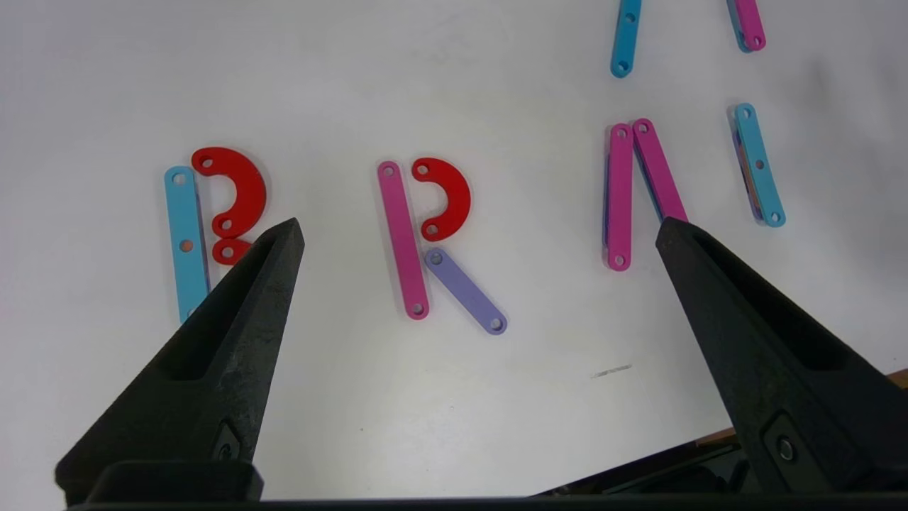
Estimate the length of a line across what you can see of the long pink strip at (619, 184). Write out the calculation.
Physical span ≈ 13.1 cm
Edge pixels: (618, 270), (620, 123)
Span in pixels = √((620 − 618)² + (270 − 123)²) = 147 px
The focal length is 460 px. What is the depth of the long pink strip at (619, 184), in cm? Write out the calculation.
Distance = focal length × physical span / span in pixels = 460 × 13.1 / 147 = 41.0 cm
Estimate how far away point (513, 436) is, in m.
0.360
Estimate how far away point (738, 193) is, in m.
0.423
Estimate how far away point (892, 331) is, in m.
0.426
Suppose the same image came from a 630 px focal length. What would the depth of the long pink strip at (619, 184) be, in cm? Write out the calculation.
Distance = focal length × physical span / span in pixels = 630 × 13.1 / 147 = 56.1 cm
